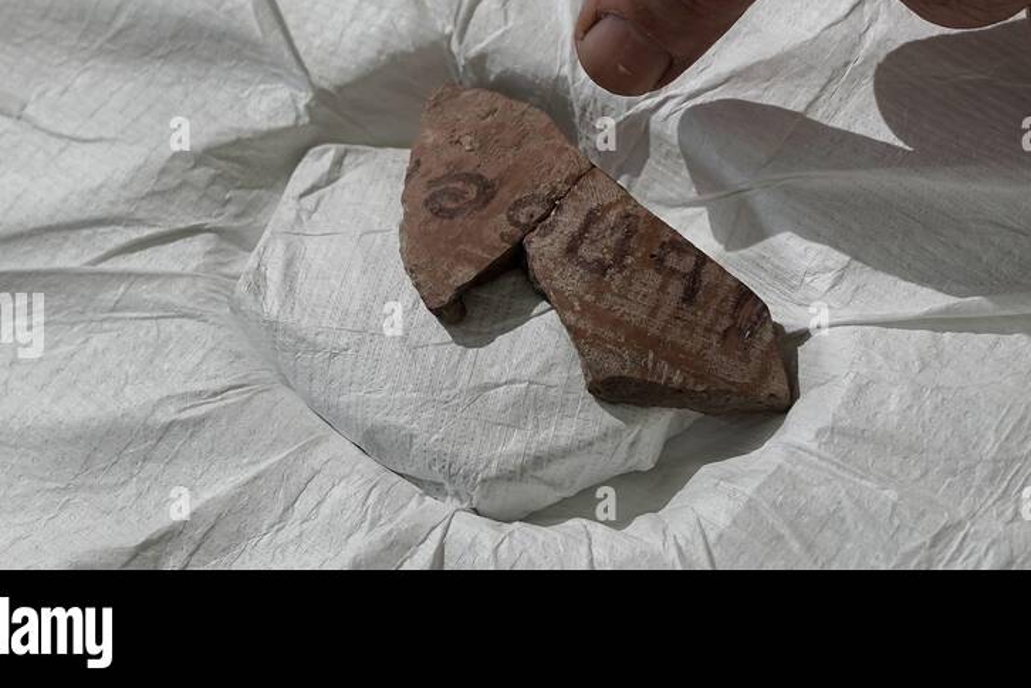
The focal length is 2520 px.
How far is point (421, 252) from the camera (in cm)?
34.6
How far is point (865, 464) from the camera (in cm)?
33.0
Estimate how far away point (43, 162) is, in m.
0.361
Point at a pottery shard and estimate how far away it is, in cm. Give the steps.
Pixel: (582, 260)
Endpoints: (416, 142), (786, 405)
Size in the image = √((786 − 416)² + (405 − 142)²) = 454 px
Actual size ≈ 6.2 cm
Distance from the camera = focal length × actual size ÷ size in the image = 2520 × 6.2 ÷ 454 = 34.4 cm
